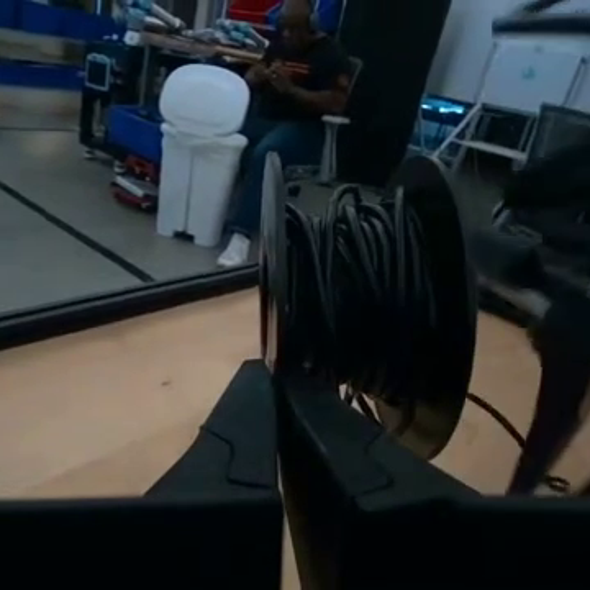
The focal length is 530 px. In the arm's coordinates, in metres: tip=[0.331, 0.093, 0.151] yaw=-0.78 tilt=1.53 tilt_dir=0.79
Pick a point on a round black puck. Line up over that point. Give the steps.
Round black puck: at (361, 304)
Going straight down, the gripper lands: below the picture
Offset right in the picture ≈ 0.015 m
Offset up in the picture ≈ 0.016 m
Picture right, in the arm's axes = (cos(yaw), sin(yaw)) = (cos(-0.78), sin(-0.78)) = (0.711, -0.703)
Picture up, in the arm's axes = (-sin(yaw), cos(yaw)) = (0.703, 0.711)
Move = offset right × picture right + offset up × picture up = 0.015 × (0.711, -0.703) + 0.016 × (0.703, 0.711) = (0.022, 0.001) m
Goal = tip + move = (0.331, 0.093) + (0.022, 0.001) = (0.353, 0.094) m
Length of the move = √(0.022² + 0.001²) = 0.022 m
Lined up before moving (within 0.02 m)? 0.022 ≥ 0.02, so no
